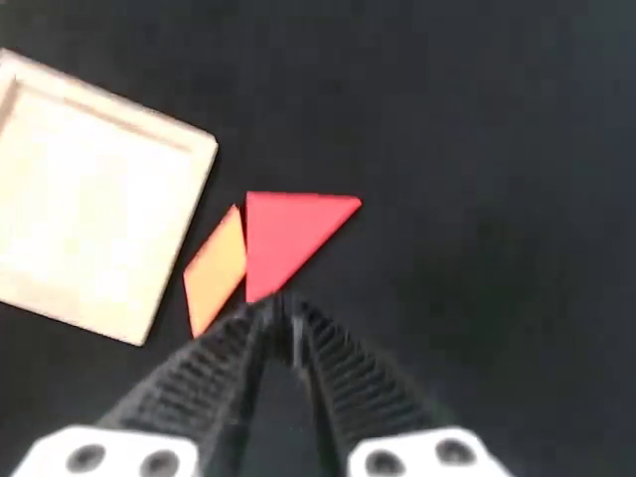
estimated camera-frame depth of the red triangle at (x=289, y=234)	26cm
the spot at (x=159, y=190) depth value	25cm
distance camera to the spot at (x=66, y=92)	25cm
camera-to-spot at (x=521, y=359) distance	28cm
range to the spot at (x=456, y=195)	29cm
